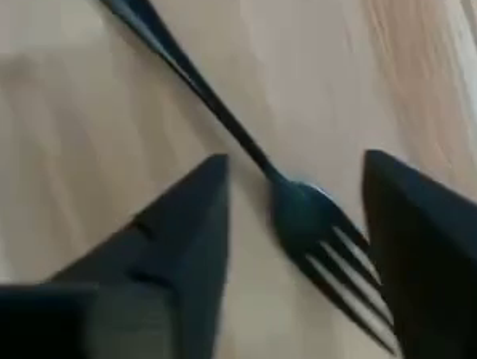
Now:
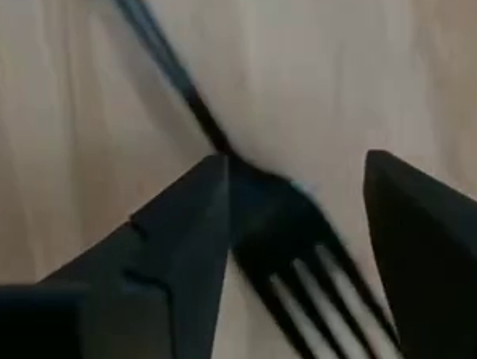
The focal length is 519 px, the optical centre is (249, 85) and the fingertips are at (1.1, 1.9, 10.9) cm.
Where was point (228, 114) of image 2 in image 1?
[264, 142]
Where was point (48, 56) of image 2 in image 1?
[129, 118]
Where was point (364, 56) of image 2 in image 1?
[347, 89]
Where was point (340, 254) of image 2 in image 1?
[352, 233]
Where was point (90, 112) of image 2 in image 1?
[165, 155]
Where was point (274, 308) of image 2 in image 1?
[314, 279]
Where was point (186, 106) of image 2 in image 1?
[234, 140]
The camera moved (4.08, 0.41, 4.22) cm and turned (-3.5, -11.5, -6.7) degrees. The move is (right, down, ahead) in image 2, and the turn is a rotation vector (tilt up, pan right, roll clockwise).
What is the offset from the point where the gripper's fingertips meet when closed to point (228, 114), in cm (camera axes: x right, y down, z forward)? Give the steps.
In image 1: (264, 142)
Lens distortion: small
Corrected for the turn = (264, 142) rotated by (3.5, 11.5, 6.7) degrees = (365, 119)
Shift in x = 365 − 228 = 137 px
Pixels from centre = 365 − 249 = 116 px
Depth = (focal length × move right − pixels from centre × move ahead) / shift = (519 × 4.08 − 116 × 4.22) / 137 = (2117.52 − 489.52) / 137 = 1628 / 137 = 11.9 cm
Right of the camera = (x − centre x) × depth / focal length = (228 − 249) × 11.9 / 519 = -0.5 cm
Down from the camera = (y − centre y) × depth / focal length = (114 − 85) × 11.9 / 519 = 0.7 cm
Offset = (right, down, depth) − fingertips = (-0.5, 0.7, 11.9) − (1.1, 1.9, 10.9) = (-1.6, -1.2, 1.0) cm
Between the fingers? maybe
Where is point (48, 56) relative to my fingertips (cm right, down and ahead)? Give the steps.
In image 1: (129, 118)
Lens distortion: small
Corrected for the turn = (129, 118) rotated by (3.5, 11.5, 6.7) degrees = (234, 78)
Shift in x = 234 − 48 = 186 px
Pixels from centre = 234 − 249 = -15 px
Depth = (focal length × move right − pixels from centre × move ahead) / shift = (519 × 4.08 − (-15) × 4.22) / 186 = (2117.52 − (-63.3)) / 186 = 2180.82 / 186 = 11.7 cm
Right of the camera = (x − centre x) × depth / focal length = (48 − 249) × 11.7 / 519 = -4.5 cm
Down from the camera = (y − centre y) × depth / focal length = (56 − 85) × 11.7 / 519 = -0.7 cm
Offset = (right, down, depth) − fingertips = (-4.5, -0.7, 11.7) − (1.1, 1.9, 10.9) = (-5.6, -2.6, 0.8) cm
Between the fingers? no
